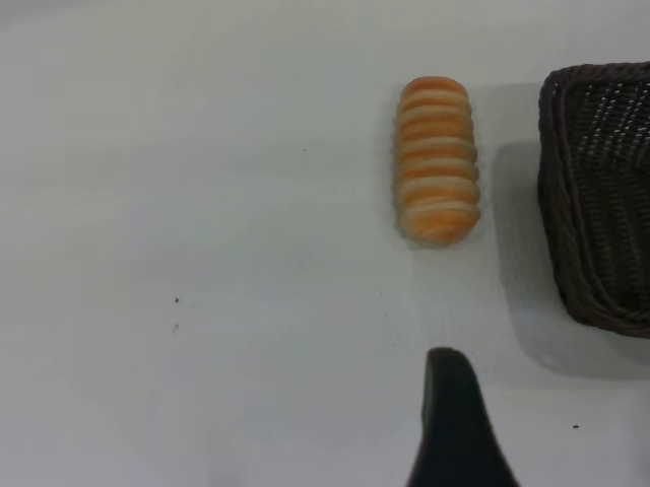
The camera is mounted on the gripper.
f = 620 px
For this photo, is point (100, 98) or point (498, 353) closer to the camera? Point (498, 353)
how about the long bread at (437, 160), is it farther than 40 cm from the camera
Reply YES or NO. YES
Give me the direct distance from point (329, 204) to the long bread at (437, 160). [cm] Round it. ~9 cm
